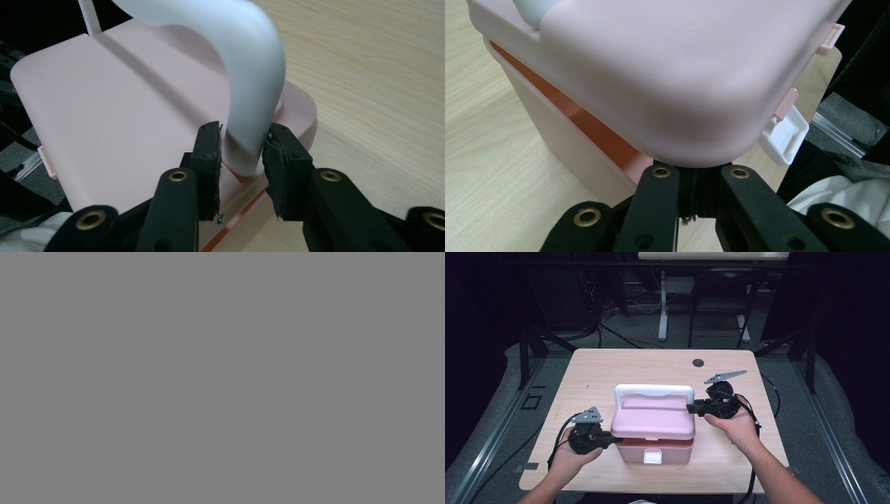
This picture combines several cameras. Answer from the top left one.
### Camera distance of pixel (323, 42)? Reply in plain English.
Depth: 36.7 centimetres.

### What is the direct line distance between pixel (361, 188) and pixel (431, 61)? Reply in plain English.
They're about 21.1 centimetres apart.

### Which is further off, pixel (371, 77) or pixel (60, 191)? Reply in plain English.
Pixel (60, 191) is more distant.

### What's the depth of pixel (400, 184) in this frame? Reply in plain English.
About 24.7 centimetres.

